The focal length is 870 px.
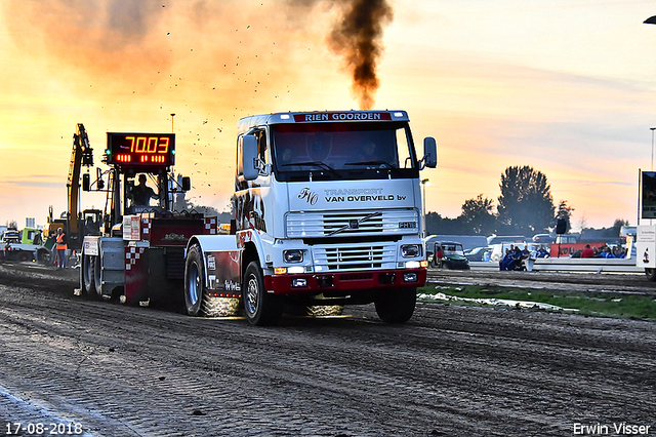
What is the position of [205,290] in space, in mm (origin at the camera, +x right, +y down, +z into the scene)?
(-2159, 1274, 15375)

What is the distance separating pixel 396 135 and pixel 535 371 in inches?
214

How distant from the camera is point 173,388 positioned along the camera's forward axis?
25.1 ft

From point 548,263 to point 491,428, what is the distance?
36532 mm

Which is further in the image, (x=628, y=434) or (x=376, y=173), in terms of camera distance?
(x=376, y=173)

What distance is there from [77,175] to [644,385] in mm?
36063

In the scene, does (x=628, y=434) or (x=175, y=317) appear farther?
(x=175, y=317)

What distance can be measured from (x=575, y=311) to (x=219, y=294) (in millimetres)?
6608

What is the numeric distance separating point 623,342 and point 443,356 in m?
2.82

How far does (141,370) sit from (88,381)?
692 millimetres

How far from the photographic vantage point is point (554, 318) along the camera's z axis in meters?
14.6

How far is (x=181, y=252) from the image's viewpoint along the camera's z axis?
18016mm

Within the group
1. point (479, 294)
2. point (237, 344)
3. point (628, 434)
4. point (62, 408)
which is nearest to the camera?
point (628, 434)

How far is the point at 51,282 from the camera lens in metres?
27.8

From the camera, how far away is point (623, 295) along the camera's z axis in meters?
19.9

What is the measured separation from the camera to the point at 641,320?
14.3m

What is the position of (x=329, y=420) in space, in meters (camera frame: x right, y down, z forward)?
(0.01, 1.45, 6.27)

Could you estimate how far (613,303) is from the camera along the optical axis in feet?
57.7

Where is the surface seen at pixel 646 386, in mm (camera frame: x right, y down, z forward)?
(2742, 1444, 7516)

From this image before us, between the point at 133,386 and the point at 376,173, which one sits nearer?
the point at 133,386

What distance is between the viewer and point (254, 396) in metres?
7.20

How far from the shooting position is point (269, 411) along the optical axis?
657 centimetres

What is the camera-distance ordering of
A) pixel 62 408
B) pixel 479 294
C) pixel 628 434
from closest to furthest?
pixel 628 434, pixel 62 408, pixel 479 294
